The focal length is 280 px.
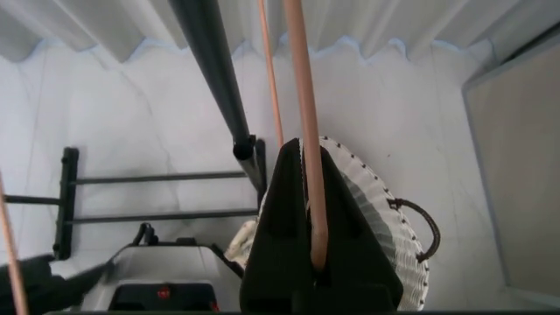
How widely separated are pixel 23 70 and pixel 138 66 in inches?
18.10

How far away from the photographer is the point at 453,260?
1.034 m

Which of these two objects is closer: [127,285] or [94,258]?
[127,285]

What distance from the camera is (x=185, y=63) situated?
1147 mm

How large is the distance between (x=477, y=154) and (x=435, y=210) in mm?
295

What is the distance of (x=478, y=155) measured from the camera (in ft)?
3.647

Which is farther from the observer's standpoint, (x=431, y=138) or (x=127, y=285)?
(x=431, y=138)

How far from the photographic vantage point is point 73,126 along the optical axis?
3.571ft

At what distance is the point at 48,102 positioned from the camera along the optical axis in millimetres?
1102

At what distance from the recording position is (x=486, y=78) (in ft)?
3.539

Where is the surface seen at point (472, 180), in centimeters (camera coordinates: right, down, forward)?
(75.7, 9.5, 108.8)

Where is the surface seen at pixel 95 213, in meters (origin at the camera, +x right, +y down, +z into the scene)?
(-0.668, 0.212, 1.026)

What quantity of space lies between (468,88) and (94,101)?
1.514 metres

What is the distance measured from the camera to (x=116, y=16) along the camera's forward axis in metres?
0.976

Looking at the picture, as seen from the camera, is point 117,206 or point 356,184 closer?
point 356,184

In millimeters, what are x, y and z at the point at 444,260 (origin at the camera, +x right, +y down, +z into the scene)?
(616, 385, 1032)

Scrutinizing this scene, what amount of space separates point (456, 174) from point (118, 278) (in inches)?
46.88

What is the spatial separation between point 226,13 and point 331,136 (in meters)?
0.576

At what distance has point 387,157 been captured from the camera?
3.635ft

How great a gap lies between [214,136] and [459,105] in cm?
100.4

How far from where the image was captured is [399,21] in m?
0.983
